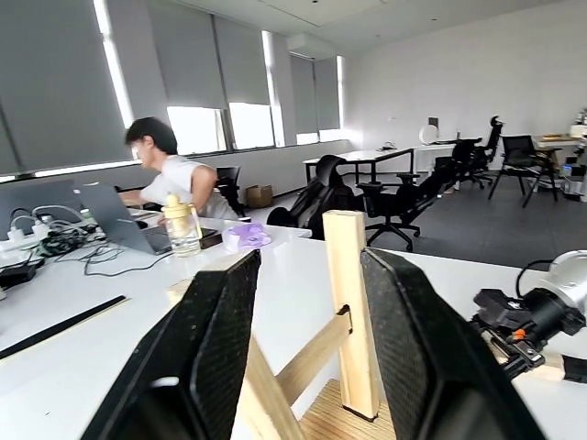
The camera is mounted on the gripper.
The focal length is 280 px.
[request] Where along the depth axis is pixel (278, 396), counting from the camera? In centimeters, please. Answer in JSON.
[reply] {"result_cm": 17.7}
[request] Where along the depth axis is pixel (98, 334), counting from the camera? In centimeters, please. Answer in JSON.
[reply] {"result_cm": 52.2}
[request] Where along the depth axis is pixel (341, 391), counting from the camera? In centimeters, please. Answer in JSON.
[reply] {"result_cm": 29.2}
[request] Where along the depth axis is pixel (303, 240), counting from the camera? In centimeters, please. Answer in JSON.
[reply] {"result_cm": 87.6}
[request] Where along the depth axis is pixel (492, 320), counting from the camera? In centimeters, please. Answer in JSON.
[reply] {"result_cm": 30.2}
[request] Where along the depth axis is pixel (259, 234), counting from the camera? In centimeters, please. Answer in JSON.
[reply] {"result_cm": 84.0}
